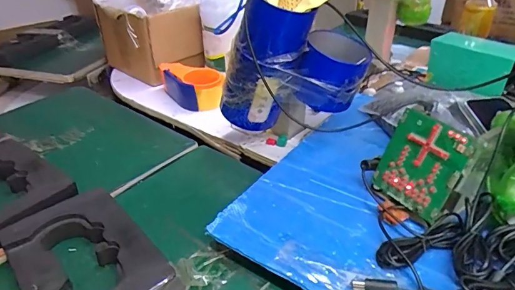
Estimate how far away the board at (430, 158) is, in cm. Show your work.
Opposite edges: (442, 122), (401, 205)
Actual size: about 10.5 cm
Size in pixels = sqrt((442 - 401)^2 + (205 - 122)^2) = 93 px
Focal length: about 380 px
Distance = focal length * actual size / size in pixels = 380 * 10.5 / 93 = 42.9 cm
